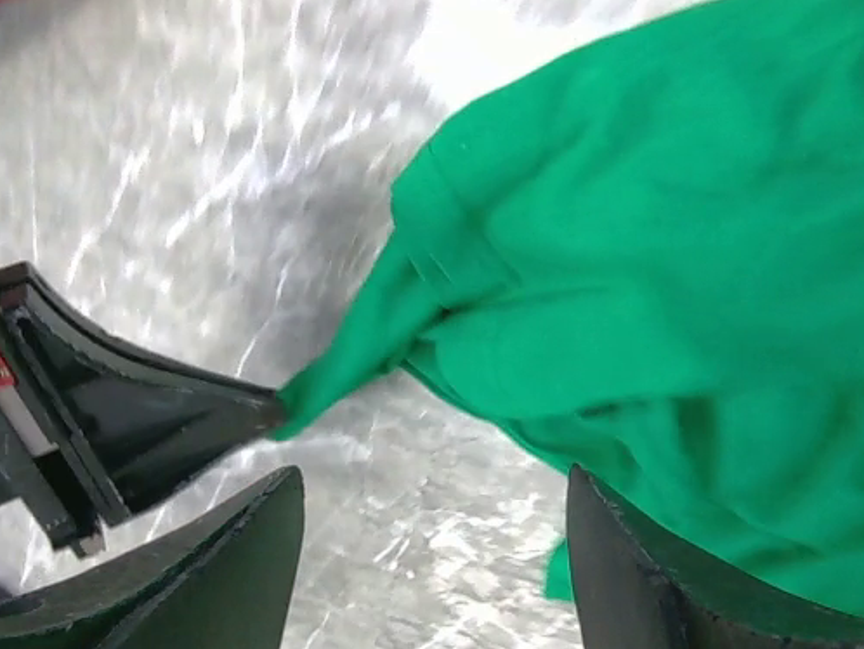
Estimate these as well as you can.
Sideways move to line up with the green cloth near (694,259), please. Round it. 9 centimeters right.
Report the depth value at the green cloth near (694,259). Round it. 24 centimeters.
